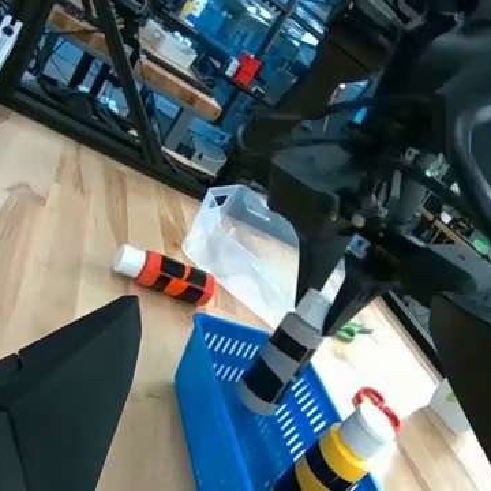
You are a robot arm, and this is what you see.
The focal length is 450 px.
I'm trying to figure out which is closer to the gripper's fingertips, the blue basket located at (262,437) or the bottle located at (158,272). Which is it? The blue basket.
Which direction, right or left, would a robot push the blue basket located at (262,437) to get it to the white cap located at (364,428)? Right.
To reach where the bottle sits, must the white cap located at (364,428) move closer to the camera or farther from the camera? Farther.
